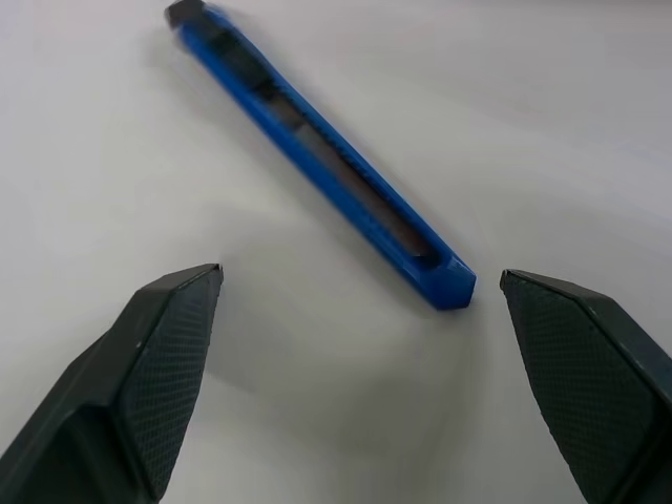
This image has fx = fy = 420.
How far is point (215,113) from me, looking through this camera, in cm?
approximately 13.2 centimetres
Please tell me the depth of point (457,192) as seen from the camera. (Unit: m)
approximately 0.124 metres
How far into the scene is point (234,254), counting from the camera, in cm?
approximately 11.6 centimetres
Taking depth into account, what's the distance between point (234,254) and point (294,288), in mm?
approximately 20 millimetres
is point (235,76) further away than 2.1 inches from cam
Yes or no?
yes
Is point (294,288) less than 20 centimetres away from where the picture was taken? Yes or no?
yes
